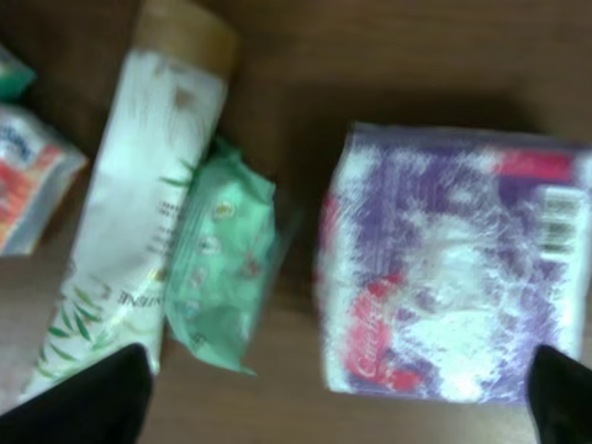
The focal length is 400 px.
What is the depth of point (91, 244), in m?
0.205
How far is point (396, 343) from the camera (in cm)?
18.4
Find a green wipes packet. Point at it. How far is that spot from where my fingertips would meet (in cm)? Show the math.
Where the fingertips would meet: pixel (332, 367), depth: about 9.5 cm
Green wipes packet: pixel (228, 252), depth: about 19.8 cm
Forward = object depth - fingertip depth = 19.8 - 9.5 = 10.3 cm
Right of the fingertips: about -5.1 cm
Down from the fingertips: about -1.9 cm
Straight-line distance = sqrt(forward^2 + right^2 + down^2) = sqrt(10.3^2 + (-5.1)^2 + (-1.9)^2) = 11.6 cm
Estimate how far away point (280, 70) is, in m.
0.231
